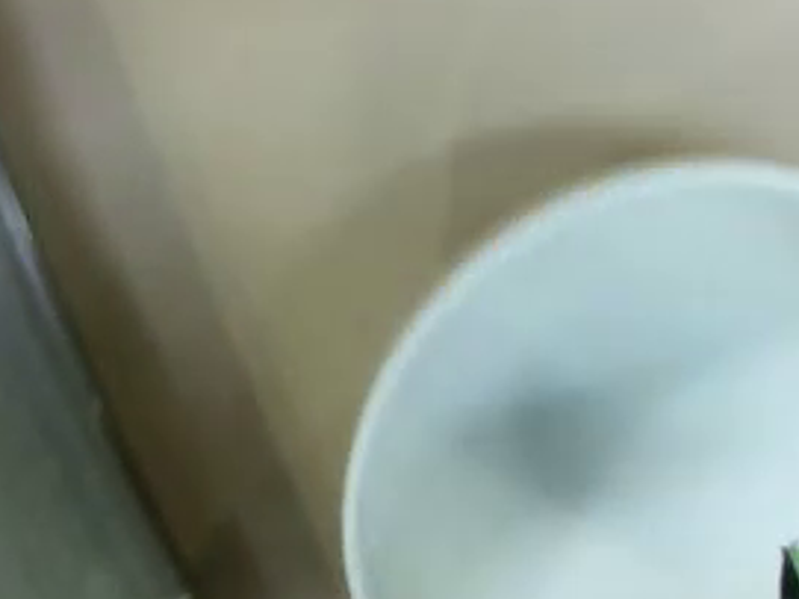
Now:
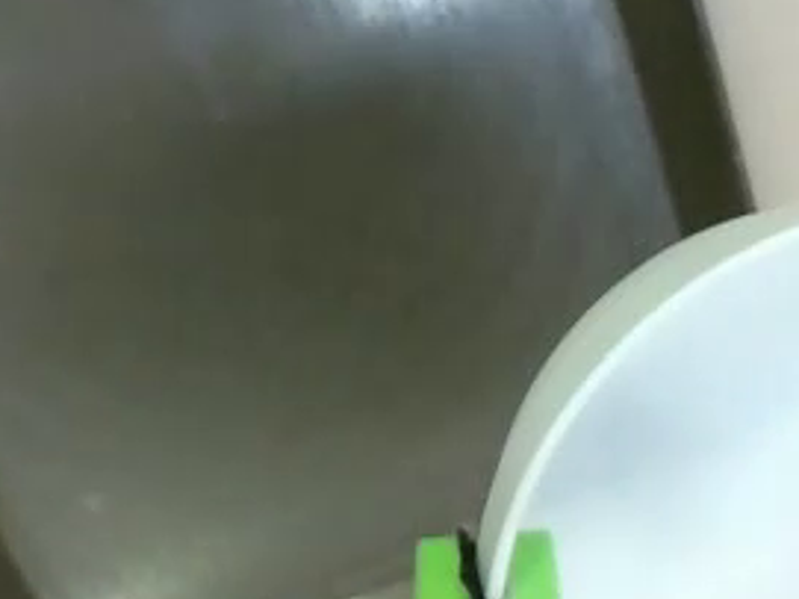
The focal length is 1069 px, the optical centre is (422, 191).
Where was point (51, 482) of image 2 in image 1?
out of view
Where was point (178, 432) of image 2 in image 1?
out of view
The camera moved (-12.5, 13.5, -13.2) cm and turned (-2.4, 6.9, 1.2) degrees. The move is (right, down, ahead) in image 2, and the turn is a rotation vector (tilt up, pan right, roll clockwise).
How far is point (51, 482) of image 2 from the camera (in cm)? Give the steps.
Same point in image 1: out of view, so can't triangulate
Estimated depth: about 32.7 cm
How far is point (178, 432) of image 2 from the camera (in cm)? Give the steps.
Same point in image 1: out of view, so can't triangulate
Estimated depth: about 33.3 cm
